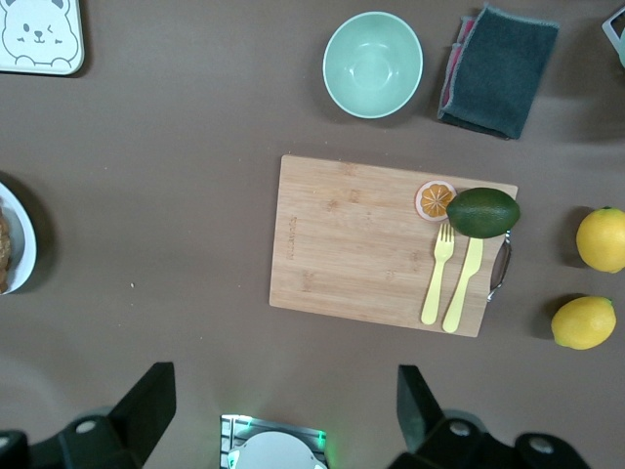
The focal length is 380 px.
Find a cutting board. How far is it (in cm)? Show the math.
Location: (354, 244)
Edge pixels: (378, 323), (400, 170)
Span in the image = sqrt((400 - 378)^2 + (323 - 170)^2) = 155 px
Real span: about 23.7 cm
Depth = focal length * real span / span in the image = 380 * 23.7 / 155 = 58.1 cm
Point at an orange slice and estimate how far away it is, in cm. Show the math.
Location: (433, 199)
Edge pixels: (425, 219), (440, 181)
Span in the image = sqrt((440 - 425)^2 + (219 - 181)^2) = 41 px
Real span: about 5.6 cm
Depth = focal length * real span / span in the image = 380 * 5.6 / 41 = 51.9 cm
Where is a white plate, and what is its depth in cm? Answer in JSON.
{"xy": [20, 227], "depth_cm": 61.4}
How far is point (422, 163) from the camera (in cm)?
53.0
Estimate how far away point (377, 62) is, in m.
0.487
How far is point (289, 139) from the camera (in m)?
0.543
